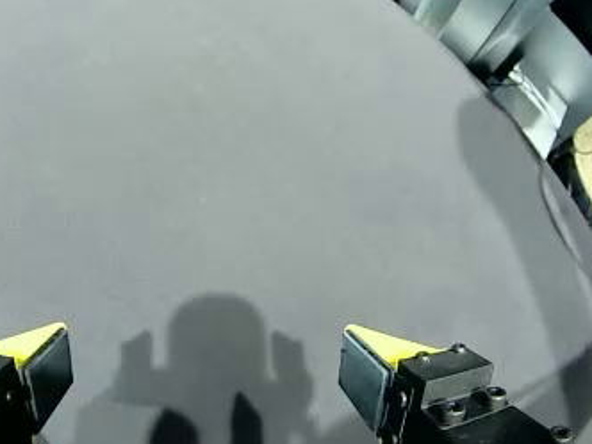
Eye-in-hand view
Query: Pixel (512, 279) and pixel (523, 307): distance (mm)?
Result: 34
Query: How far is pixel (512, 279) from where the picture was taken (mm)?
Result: 347
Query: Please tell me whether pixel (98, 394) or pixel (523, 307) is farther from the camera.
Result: pixel (523, 307)
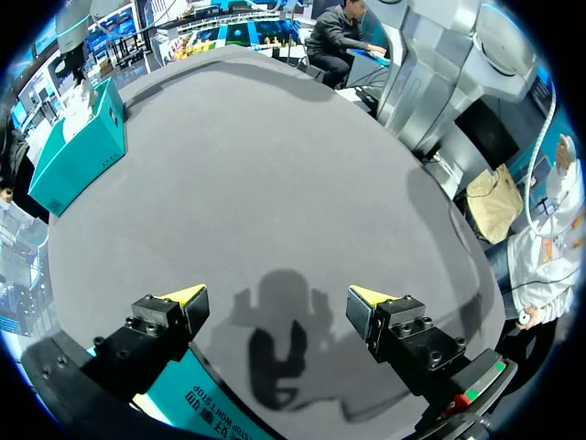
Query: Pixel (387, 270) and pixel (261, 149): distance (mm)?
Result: 315
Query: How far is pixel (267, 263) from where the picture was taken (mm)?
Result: 271
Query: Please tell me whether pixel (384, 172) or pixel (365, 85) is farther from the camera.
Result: pixel (365, 85)
